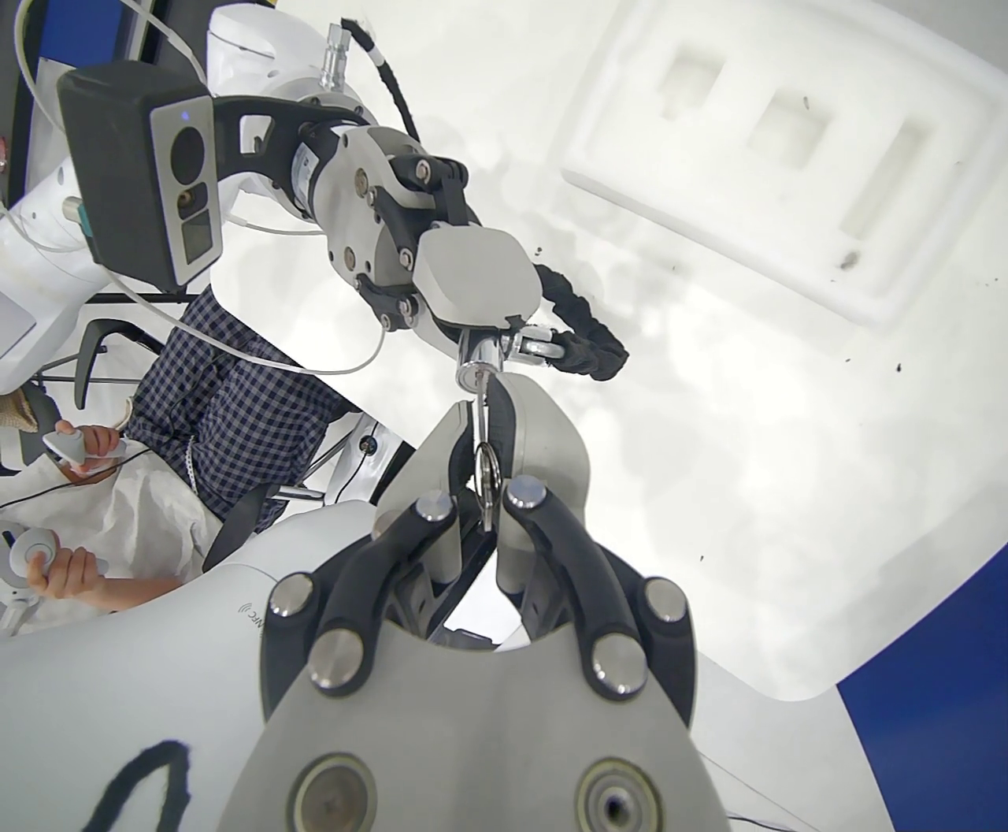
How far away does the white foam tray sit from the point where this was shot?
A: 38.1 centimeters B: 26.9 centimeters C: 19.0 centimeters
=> B
